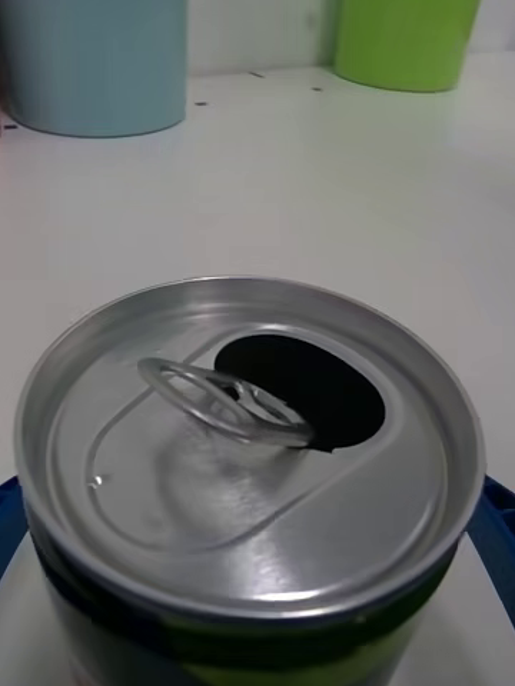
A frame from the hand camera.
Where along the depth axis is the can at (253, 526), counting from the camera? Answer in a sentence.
In this image, the depth of the can at (253, 526) is roughly 5.6 centimetres.
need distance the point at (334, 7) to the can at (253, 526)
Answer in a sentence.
Measured in 3D, the distance from the point at (334, 7) to the can at (253, 526) is 75.3 centimetres.
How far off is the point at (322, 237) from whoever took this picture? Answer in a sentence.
The point at (322, 237) appears at a camera distance of 32.6 centimetres.
